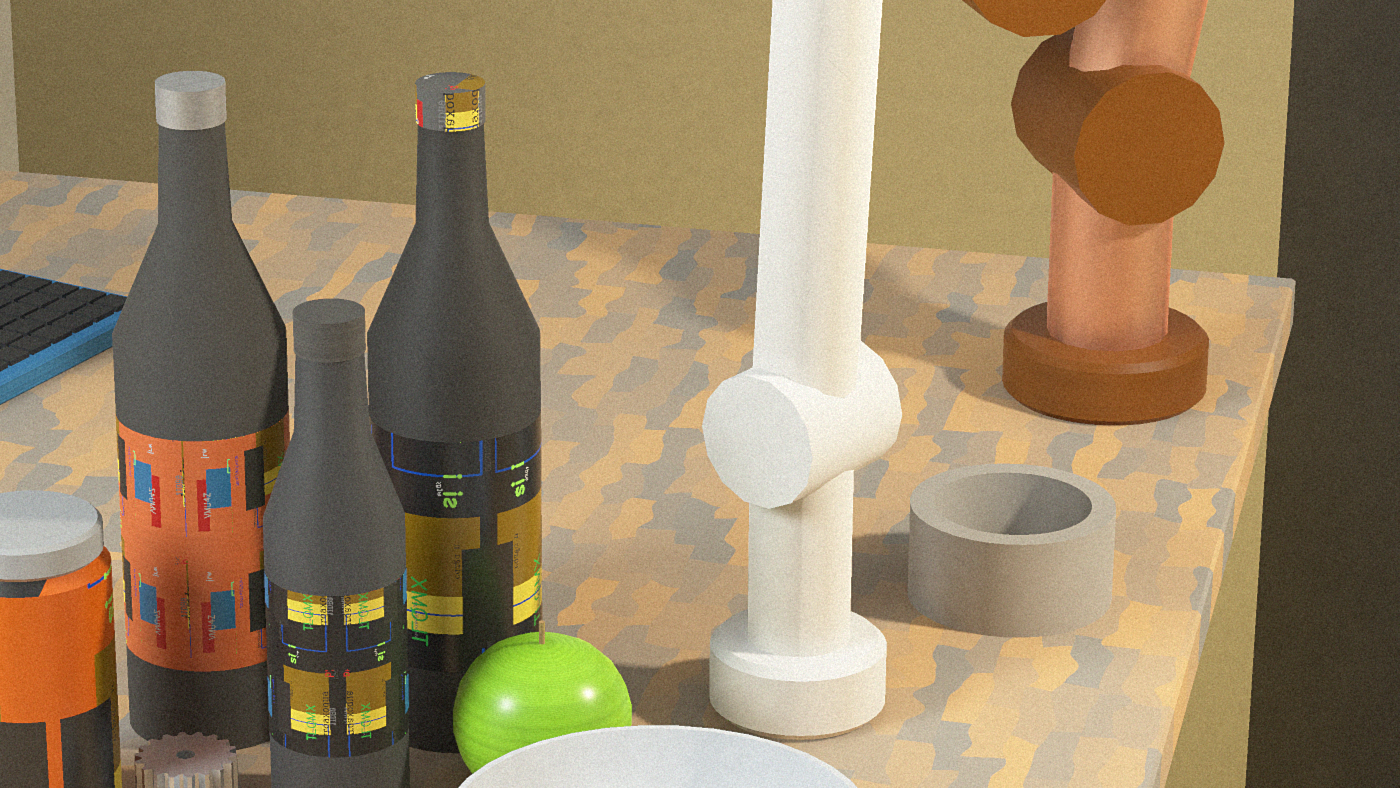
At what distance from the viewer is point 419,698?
190.1cm

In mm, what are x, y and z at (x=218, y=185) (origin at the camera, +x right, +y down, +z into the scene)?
(-207, -90, 1837)

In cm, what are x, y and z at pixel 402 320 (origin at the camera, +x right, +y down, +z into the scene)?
(-12.8, -3.2, 184.5)

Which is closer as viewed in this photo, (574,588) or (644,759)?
(644,759)

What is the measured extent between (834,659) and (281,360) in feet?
0.927

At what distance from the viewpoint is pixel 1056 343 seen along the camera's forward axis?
228.8cm

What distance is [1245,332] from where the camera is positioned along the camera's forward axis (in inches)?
94.65

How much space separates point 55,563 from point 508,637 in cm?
22.4

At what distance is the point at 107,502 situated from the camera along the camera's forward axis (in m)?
2.166

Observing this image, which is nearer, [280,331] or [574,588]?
[280,331]

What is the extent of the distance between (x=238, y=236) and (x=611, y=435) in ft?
1.437

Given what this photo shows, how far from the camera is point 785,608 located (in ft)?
6.279

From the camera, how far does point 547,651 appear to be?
184.0 centimetres

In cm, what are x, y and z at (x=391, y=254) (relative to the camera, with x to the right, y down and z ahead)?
(-18.1, -8.2, 251.2)

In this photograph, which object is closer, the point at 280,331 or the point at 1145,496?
the point at 280,331

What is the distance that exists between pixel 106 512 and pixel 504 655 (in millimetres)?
384

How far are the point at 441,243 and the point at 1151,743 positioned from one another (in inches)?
15.49

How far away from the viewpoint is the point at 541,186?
5.232m

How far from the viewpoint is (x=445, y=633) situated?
74.22 inches

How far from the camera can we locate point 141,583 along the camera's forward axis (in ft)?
6.190

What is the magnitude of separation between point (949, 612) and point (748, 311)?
433 mm
